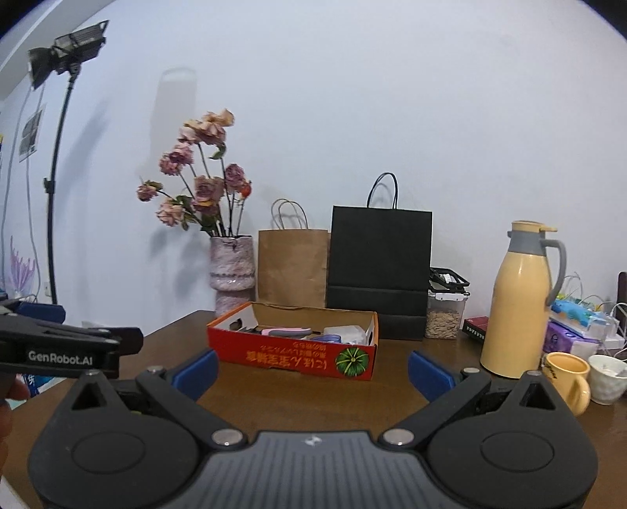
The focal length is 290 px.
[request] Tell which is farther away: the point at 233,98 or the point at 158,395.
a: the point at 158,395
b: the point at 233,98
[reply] b
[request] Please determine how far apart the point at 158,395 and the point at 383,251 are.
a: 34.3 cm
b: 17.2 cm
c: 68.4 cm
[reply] c
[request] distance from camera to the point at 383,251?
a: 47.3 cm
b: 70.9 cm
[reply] b
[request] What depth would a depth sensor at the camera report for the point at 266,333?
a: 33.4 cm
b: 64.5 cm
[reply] b
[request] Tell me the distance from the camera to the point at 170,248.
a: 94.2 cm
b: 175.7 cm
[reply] a
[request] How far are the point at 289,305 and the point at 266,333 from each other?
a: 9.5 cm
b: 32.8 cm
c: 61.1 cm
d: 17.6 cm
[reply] d
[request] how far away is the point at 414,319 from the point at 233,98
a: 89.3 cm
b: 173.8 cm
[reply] a
